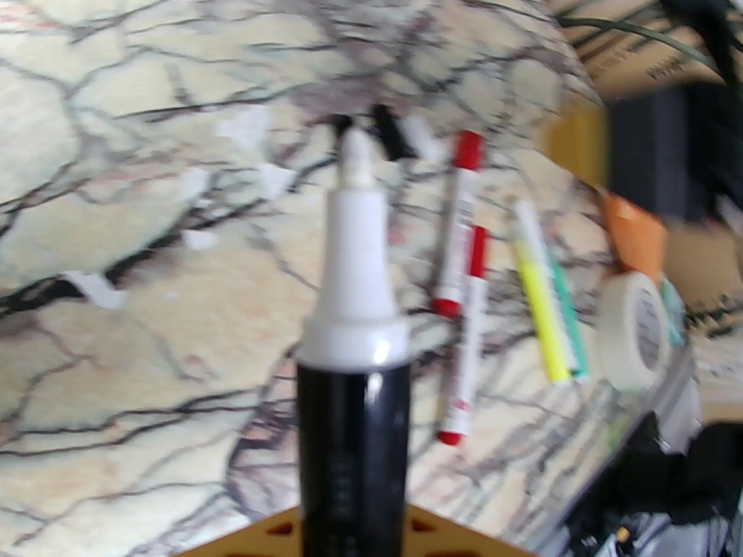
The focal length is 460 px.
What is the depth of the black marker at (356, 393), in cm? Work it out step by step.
True size ≈ 1.4 cm
Opposite edges: (297, 393), (411, 393)
Size in the image = 411 - 297 = 114 px
Depth = focal length · true size / size in the image = 460 · 1.4 / 114 = 5.6 cm
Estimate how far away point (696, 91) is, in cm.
12.7
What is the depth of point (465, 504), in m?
0.266
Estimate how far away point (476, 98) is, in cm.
35.9
